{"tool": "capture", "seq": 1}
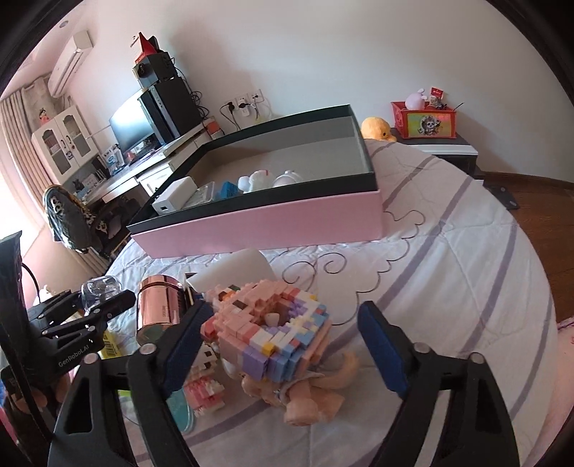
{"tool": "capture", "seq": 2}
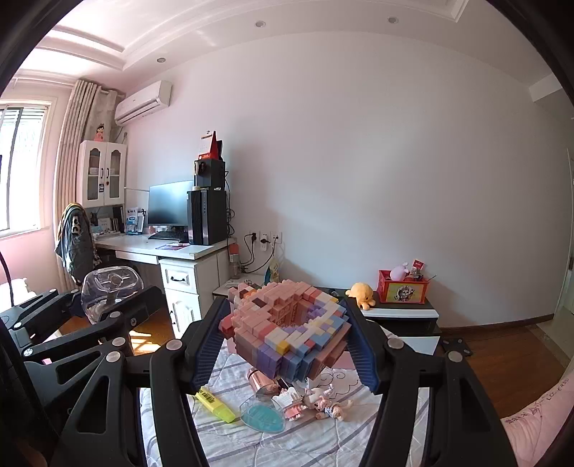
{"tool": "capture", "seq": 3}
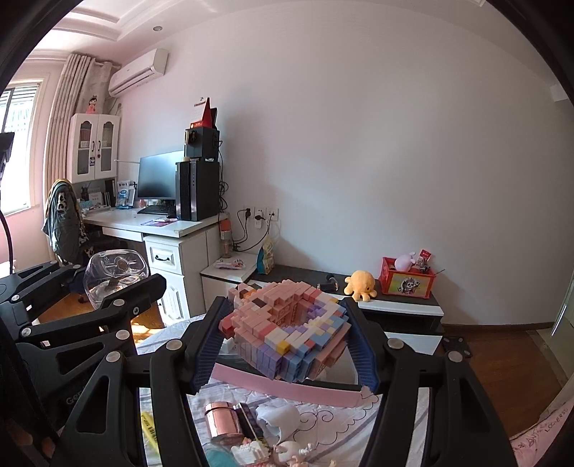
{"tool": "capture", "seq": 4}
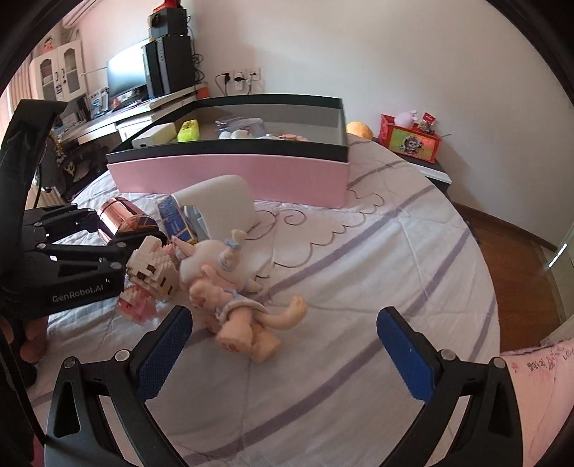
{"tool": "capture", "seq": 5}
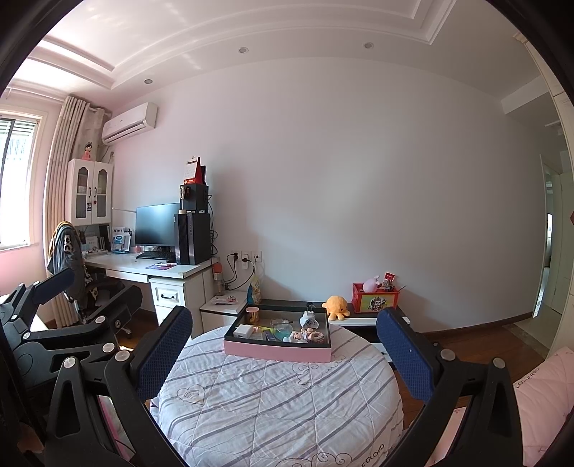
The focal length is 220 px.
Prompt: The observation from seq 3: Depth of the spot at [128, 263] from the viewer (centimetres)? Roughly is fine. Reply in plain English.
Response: The z-distance from the camera to the spot at [128, 263] is 12 cm.

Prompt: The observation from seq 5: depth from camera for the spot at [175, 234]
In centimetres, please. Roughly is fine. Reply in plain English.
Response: Seen from the camera, the spot at [175, 234] lies at a depth of 146 cm.

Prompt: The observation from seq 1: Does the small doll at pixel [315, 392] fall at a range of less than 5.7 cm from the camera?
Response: nope

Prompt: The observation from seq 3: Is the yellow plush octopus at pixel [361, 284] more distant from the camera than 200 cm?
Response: nope

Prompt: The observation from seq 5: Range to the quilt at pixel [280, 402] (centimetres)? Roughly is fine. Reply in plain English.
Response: Looking through the camera, the quilt at pixel [280, 402] is about 37 cm away.

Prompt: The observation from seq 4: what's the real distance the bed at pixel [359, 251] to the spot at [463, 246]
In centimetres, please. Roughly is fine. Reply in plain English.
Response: The segment joining the bed at pixel [359, 251] and the spot at [463, 246] has a length of 11 cm.

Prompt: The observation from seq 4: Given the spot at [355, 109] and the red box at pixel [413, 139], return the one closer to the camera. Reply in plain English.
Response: Out of the spot at [355, 109] and the red box at pixel [413, 139], closest to the camera is the red box at pixel [413, 139].

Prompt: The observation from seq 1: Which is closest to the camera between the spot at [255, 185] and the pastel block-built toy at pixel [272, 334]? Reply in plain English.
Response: Of the spot at [255, 185] and the pastel block-built toy at pixel [272, 334], the camera is closer to the pastel block-built toy at pixel [272, 334].

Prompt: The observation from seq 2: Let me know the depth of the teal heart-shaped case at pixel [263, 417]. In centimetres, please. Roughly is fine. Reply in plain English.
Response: The estimated depth of the teal heart-shaped case at pixel [263, 417] from the camera is 27 cm.

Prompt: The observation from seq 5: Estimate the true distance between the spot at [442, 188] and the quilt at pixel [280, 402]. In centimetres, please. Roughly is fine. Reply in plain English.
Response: Going straight from the spot at [442, 188] to the quilt at pixel [280, 402] covers 194 cm.

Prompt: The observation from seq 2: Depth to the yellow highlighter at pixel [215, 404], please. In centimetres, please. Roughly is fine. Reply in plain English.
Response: Measured from the camera, the yellow highlighter at pixel [215, 404] is 27 cm away.

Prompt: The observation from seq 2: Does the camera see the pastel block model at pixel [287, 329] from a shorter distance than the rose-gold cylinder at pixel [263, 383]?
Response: yep

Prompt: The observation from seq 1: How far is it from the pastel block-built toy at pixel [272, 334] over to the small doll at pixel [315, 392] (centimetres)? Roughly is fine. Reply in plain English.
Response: The pastel block-built toy at pixel [272, 334] and the small doll at pixel [315, 392] are 4 cm apart.

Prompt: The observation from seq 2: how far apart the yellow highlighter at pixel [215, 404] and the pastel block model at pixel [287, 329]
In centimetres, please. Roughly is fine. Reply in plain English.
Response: The 3D distance between the yellow highlighter at pixel [215, 404] and the pastel block model at pixel [287, 329] comes to 30 cm.

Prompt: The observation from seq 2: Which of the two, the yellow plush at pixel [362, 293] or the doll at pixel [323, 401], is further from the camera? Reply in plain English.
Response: Looking at the yellow plush at pixel [362, 293] and the doll at pixel [323, 401], the one further back is the yellow plush.

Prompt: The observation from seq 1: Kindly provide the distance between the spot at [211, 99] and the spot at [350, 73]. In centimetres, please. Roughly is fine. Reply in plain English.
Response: The vector from the spot at [211, 99] to the spot at [350, 73] has a length of 86 cm.

